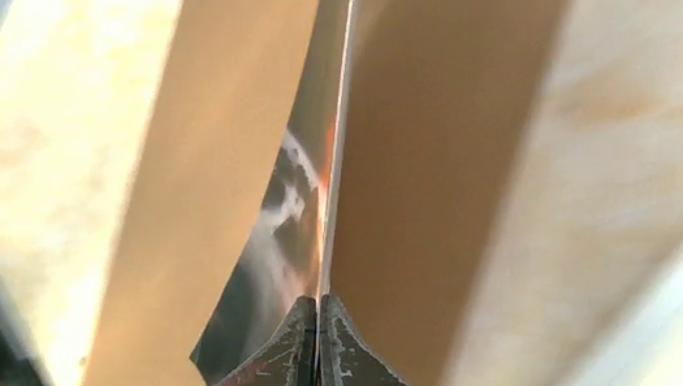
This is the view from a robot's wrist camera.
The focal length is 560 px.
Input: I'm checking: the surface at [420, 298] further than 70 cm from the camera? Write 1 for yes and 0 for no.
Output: 0
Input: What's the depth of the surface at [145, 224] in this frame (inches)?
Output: The depth of the surface at [145, 224] is 17.9 in.
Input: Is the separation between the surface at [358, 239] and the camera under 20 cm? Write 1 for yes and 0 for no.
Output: 0
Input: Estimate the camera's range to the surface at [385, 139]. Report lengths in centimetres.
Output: In camera coordinates, the surface at [385, 139] has a depth of 35.5 cm.
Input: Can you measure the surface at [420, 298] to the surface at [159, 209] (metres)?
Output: The distance separating the surface at [420, 298] and the surface at [159, 209] is roughly 0.231 m.
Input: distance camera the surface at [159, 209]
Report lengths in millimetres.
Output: The distance between the lens and the surface at [159, 209] is 449 mm.
